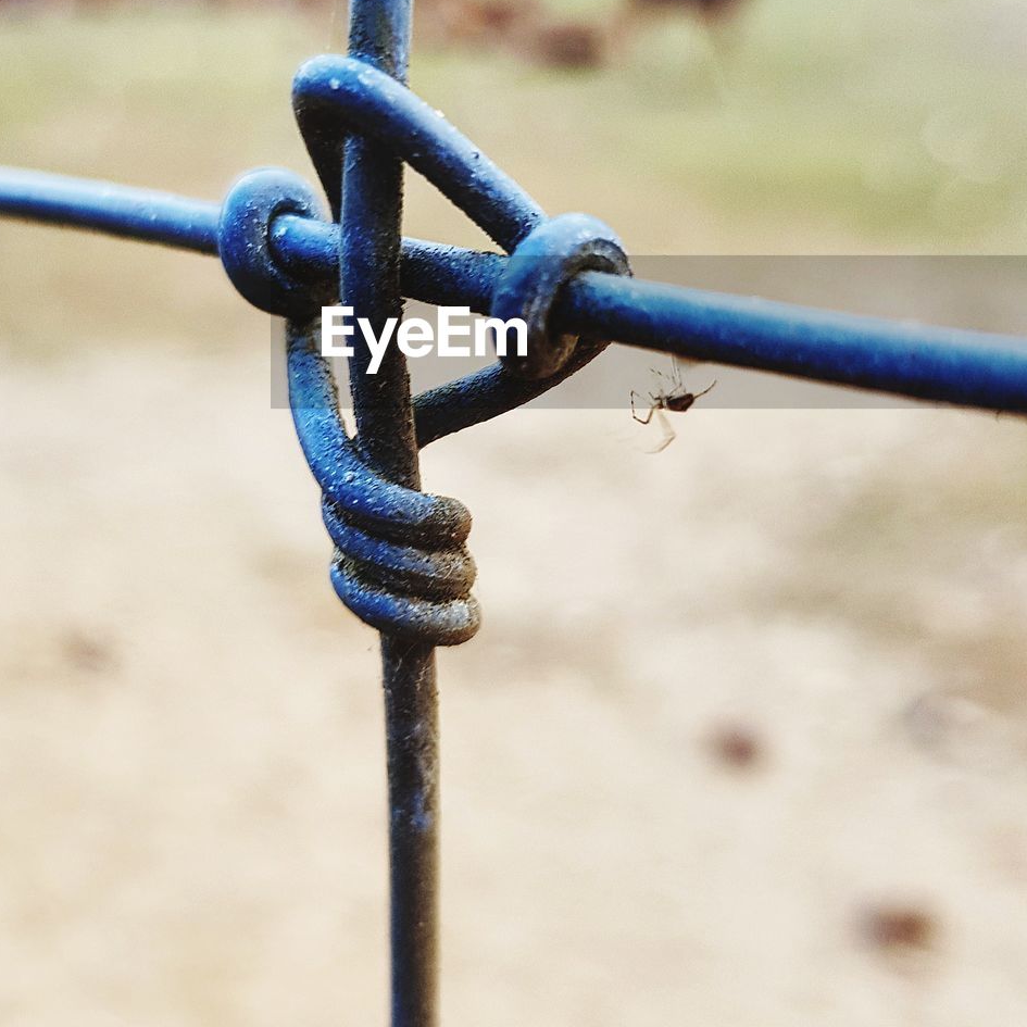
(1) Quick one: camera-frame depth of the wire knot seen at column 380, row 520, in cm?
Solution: Its depth is about 8 centimeters.
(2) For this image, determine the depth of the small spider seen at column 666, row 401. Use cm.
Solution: Depth: 9 centimeters.
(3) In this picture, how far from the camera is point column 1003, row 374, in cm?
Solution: Around 7 centimeters.
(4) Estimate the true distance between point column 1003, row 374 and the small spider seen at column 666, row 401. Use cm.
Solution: Approximately 2 centimeters.
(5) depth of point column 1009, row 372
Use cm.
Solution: I'd say 7 centimeters.
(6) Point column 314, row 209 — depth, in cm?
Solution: It's 9 centimeters away.
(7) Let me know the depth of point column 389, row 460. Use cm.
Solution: 8 centimeters, roughly.
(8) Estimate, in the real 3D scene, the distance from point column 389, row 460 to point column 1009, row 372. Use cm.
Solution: About 3 centimeters.
